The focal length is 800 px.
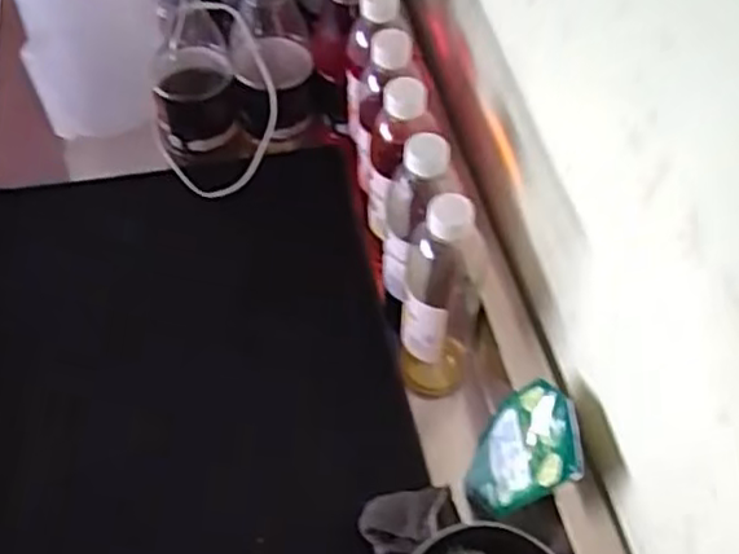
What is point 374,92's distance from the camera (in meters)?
0.716

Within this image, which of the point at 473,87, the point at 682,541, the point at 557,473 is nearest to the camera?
the point at 682,541

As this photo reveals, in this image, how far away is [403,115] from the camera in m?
0.669

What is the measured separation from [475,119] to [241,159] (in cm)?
25.8

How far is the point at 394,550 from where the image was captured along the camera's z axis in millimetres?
634

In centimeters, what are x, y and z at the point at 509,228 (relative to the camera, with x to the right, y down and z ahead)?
(12.1, -4.2, 69.9)

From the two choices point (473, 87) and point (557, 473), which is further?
point (473, 87)

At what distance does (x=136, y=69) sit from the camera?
84.4cm

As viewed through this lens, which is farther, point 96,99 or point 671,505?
point 96,99

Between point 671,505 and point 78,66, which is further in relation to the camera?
point 78,66

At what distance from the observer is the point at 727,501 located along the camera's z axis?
447 millimetres

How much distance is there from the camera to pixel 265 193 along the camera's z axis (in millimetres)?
905

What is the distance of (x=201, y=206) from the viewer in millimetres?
851

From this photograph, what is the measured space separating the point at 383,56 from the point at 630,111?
24.1 centimetres

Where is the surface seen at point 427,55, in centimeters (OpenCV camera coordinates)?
(5.7, -21.9, 80.2)

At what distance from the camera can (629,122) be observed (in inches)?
19.77

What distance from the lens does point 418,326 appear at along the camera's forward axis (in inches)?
25.94

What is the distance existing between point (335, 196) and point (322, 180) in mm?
22

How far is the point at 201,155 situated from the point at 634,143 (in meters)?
0.502

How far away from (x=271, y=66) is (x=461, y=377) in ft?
1.179

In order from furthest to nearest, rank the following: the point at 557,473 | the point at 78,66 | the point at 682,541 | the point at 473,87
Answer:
1. the point at 78,66
2. the point at 473,87
3. the point at 557,473
4. the point at 682,541

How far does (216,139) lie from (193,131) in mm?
25

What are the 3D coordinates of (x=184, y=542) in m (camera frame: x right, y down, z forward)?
(-0.171, 0.245, 0.731)
